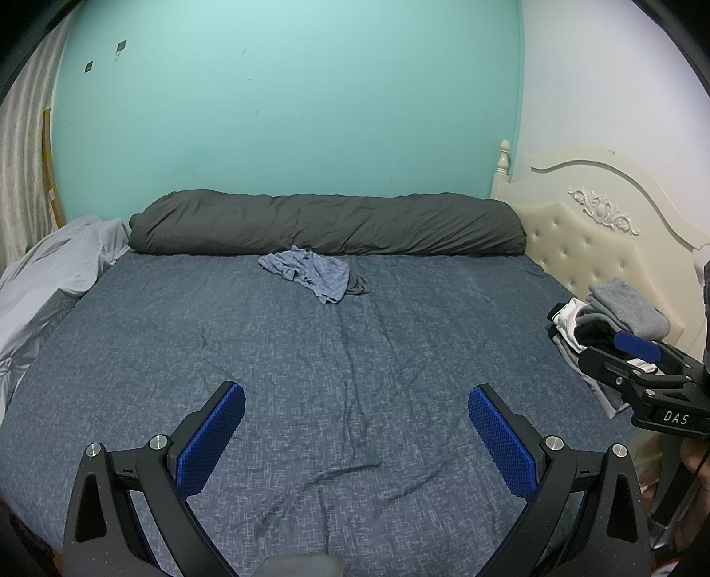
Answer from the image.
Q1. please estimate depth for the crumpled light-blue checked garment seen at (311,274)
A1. The camera sees the crumpled light-blue checked garment seen at (311,274) at a depth of 873 millimetres.

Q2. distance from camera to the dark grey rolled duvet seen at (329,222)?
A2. Relative to the camera, the dark grey rolled duvet seen at (329,222) sits at a depth of 1038 millimetres.

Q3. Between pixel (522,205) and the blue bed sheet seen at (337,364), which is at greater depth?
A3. As for pixel (522,205) and the blue bed sheet seen at (337,364), the farther away is pixel (522,205).

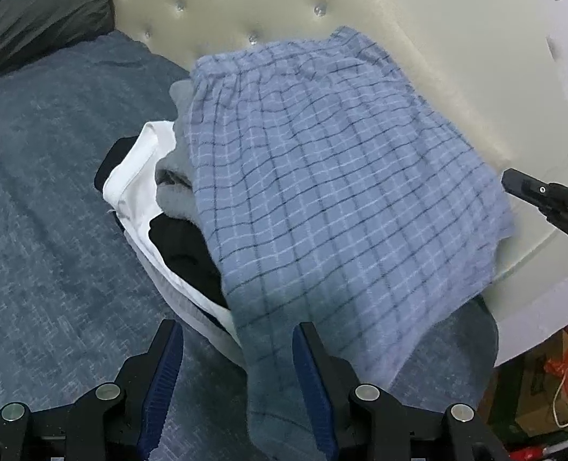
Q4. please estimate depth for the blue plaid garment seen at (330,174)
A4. The camera sees the blue plaid garment seen at (330,174) at a depth of 178 millimetres.

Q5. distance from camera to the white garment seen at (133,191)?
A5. Relative to the camera, the white garment seen at (133,191) sits at a depth of 302 millimetres.

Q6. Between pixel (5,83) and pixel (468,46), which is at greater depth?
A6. As for pixel (5,83) and pixel (468,46), the farther away is pixel (5,83).

